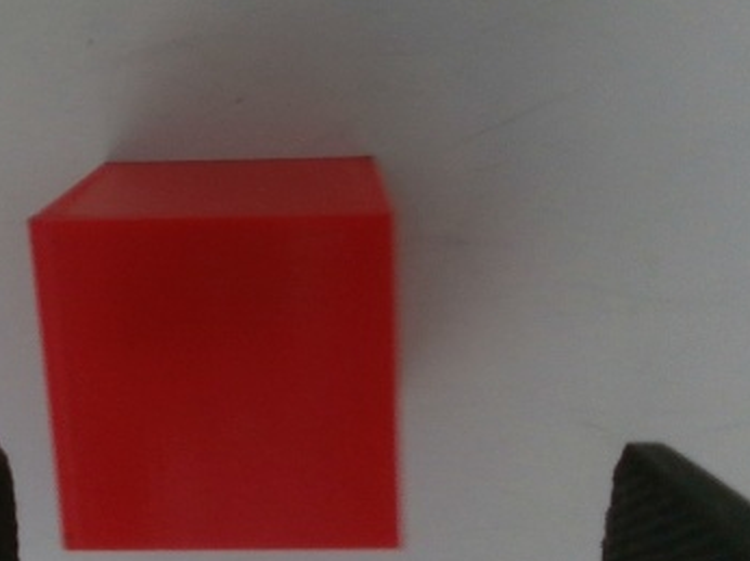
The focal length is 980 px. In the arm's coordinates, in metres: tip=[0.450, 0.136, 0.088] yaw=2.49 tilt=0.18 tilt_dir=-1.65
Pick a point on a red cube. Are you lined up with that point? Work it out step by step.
Red cube: pixel (220, 354)
Where the gripper would land: (319, 433)
Gap right in the picture ≈ -0.013 m
Gap up in the picture ≈ 0.012 m
Picture right, in the arm's axes = (cos(yaw), sin(yaw)) = (cos(2.49), sin(2.49)) = (-0.795, 0.606)
Picture up, in the arm's axes = (-sin(yaw), cos(yaw)) = (-0.606, -0.795)
Move = gap right × picture right + gap up × picture up = -0.013 × (-0.795, 0.606) + 0.012 × (-0.606, -0.795) = (0.003, -0.017) m
Target = tip + move = (0.450, 0.136) + (0.003, -0.017) = (0.453, 0.119) m
Distance to move = √(0.003² + (-0.017)²) = 0.017 m
Lined up (within 0.02 m)? 0.017 < 0.02, so yes
